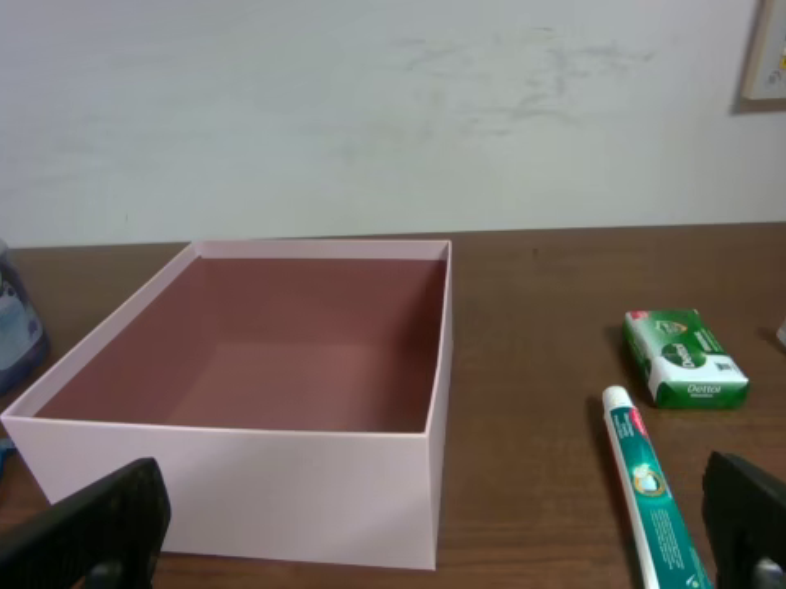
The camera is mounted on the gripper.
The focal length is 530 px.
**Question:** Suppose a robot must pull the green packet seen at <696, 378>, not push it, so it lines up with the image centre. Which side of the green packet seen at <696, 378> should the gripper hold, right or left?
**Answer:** left

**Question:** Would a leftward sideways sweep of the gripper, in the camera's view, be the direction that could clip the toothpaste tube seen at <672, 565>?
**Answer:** no

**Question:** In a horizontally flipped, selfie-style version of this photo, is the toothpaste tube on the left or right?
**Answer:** left

